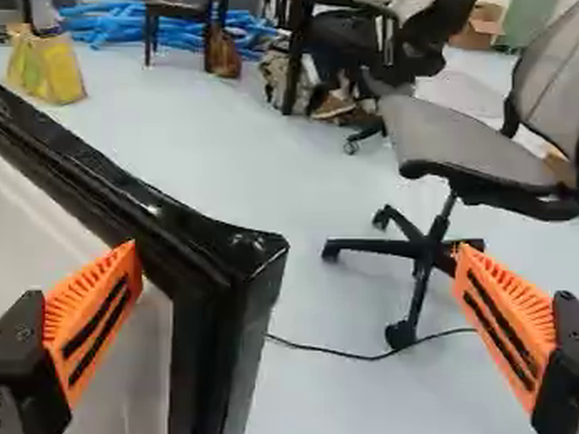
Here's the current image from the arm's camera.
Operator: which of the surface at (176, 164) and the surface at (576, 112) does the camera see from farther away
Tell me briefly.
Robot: the surface at (176, 164)
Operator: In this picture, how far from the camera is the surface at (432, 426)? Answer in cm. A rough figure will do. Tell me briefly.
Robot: It's roughly 101 cm from the lens.
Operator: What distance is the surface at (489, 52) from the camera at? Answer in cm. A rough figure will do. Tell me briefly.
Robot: It's 557 cm away.
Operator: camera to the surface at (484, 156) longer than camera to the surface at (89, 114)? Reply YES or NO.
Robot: NO
